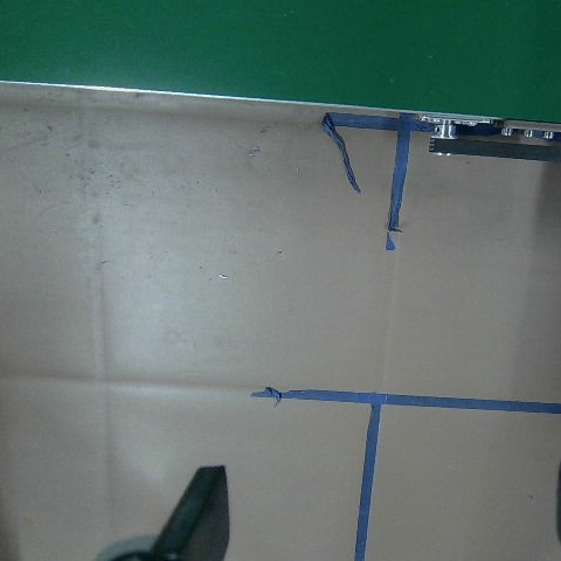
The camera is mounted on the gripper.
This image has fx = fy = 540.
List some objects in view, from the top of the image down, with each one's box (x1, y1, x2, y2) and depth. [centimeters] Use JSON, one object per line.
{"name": "blue tape", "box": [321, 113, 361, 193], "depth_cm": 42.7}
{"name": "blue tape", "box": [387, 113, 413, 233], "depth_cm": 43.4}
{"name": "blue tape", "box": [327, 113, 435, 132], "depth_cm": 42.7}
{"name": "blue tape", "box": [354, 404, 381, 561], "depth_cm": 50.0}

